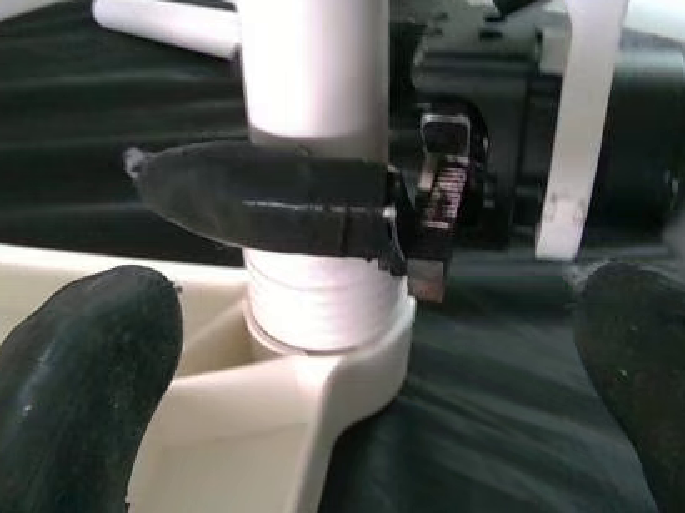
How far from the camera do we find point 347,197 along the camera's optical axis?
152 mm

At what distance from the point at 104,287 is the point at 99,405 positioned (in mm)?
18

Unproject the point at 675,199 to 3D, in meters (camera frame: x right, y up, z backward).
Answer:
(0.078, 0.014, -0.159)

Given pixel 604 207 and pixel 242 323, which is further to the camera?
pixel 242 323

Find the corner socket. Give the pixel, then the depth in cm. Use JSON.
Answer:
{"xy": [360, 382], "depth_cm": 21.8}

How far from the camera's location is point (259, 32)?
163 millimetres

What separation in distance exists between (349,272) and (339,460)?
0.234 feet

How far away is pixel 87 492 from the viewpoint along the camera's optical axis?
0.066m

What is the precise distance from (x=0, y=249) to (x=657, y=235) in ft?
0.706

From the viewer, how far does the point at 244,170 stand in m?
0.163

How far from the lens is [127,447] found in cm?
7.7

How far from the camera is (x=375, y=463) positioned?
220 millimetres

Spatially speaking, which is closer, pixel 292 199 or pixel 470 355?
pixel 292 199

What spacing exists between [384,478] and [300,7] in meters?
0.144

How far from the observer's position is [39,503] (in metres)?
0.058

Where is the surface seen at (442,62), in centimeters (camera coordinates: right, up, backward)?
(2.3, 4.4, -15.4)

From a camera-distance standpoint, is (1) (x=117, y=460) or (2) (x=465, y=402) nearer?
(1) (x=117, y=460)

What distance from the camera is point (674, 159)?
15.5 cm
